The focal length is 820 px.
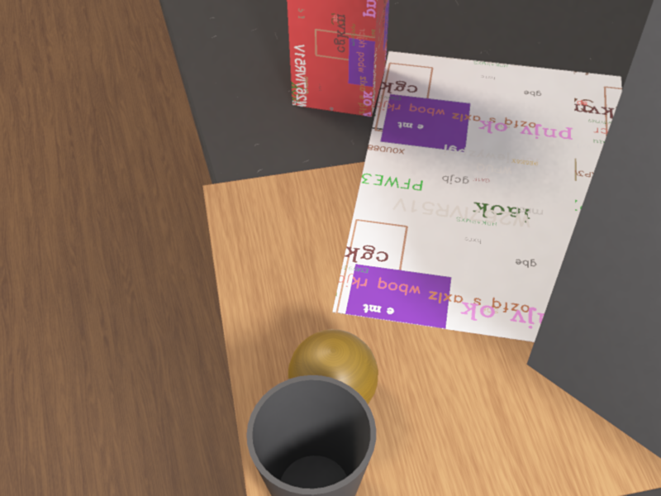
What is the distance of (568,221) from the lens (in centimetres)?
63.2

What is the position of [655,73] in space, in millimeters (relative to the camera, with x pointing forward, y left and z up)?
(258, -102, 55)

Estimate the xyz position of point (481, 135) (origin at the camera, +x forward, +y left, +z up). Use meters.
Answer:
(0.693, -0.127, 0.095)

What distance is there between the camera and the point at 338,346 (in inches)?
19.53

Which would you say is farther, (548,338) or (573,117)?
(573,117)

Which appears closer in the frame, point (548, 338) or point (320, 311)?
point (548, 338)

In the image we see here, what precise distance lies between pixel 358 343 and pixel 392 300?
0.290 feet

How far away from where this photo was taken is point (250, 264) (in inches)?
23.92

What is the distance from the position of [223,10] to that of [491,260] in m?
0.385

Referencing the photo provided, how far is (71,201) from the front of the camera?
5.028 ft

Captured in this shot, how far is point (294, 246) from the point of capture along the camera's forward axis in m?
0.618

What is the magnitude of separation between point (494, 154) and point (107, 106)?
1201 millimetres

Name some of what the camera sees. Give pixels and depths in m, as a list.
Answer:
- cup (311, 437): 0.495 m

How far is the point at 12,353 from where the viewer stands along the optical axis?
4.348ft

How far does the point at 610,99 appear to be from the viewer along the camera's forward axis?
720mm

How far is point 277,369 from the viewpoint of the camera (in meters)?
0.551

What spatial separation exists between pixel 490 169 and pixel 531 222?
0.203 feet

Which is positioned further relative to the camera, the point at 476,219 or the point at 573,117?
the point at 573,117
